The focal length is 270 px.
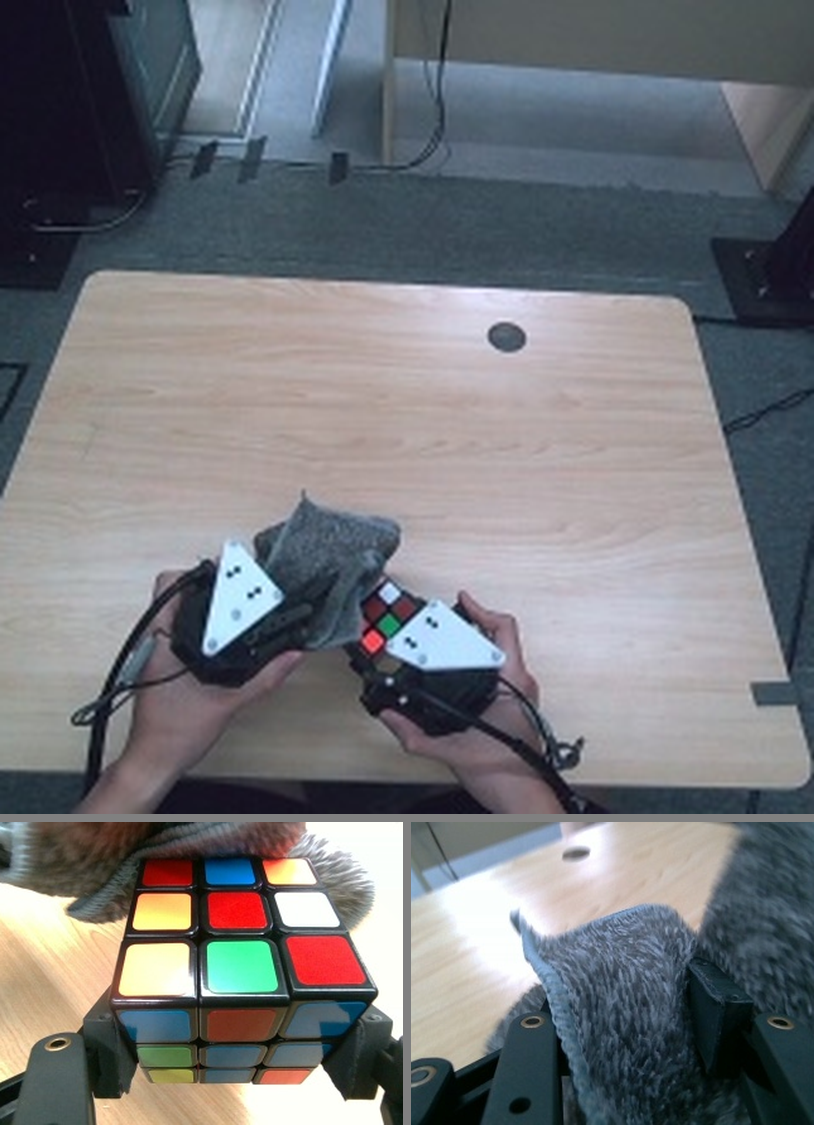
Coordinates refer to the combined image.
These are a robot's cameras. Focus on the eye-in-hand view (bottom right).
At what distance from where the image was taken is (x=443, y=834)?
4.274 feet

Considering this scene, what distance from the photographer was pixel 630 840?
49.1 cm

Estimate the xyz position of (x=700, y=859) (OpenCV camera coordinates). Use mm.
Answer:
(132, -172, 412)

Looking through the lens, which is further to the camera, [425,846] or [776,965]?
[425,846]

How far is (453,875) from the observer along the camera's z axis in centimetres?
141.6

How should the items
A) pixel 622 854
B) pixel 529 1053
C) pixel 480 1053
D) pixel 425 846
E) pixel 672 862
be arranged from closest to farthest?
pixel 529 1053, pixel 480 1053, pixel 672 862, pixel 622 854, pixel 425 846

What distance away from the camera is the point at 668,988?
9.4 centimetres

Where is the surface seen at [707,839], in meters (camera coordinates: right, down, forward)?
(0.161, -0.227, 0.461)

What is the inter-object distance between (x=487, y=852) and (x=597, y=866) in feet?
4.448

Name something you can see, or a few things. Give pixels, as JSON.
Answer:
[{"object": "cloth", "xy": [622, 966]}]

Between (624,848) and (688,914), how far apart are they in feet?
0.732

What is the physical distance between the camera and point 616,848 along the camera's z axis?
47.2 centimetres

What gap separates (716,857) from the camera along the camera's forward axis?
1.351ft

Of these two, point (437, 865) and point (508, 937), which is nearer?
point (508, 937)

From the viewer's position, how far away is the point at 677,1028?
92 millimetres

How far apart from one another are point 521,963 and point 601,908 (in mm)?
124

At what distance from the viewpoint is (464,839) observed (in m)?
1.376

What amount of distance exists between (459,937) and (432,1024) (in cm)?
13.1
